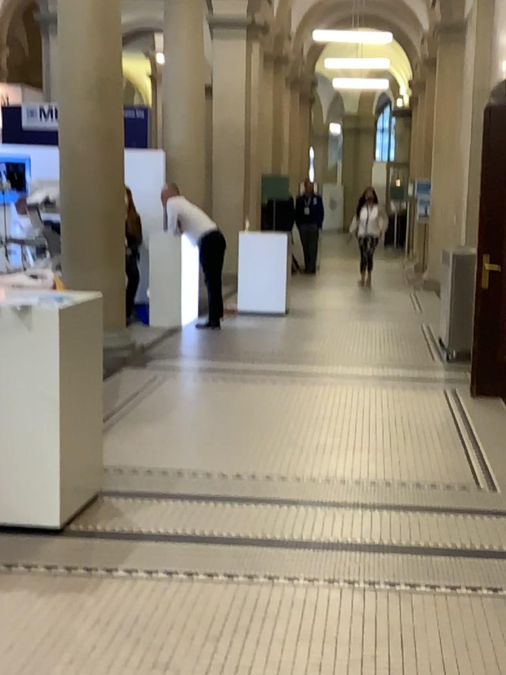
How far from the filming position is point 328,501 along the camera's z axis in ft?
15.7

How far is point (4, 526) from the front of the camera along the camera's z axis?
455 centimetres

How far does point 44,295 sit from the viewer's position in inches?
182

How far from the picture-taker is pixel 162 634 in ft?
11.3

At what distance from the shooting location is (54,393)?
14.8 ft

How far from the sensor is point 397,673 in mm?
3183

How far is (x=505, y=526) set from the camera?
179 inches

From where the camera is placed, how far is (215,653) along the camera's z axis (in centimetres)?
331

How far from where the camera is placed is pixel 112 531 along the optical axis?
445 centimetres
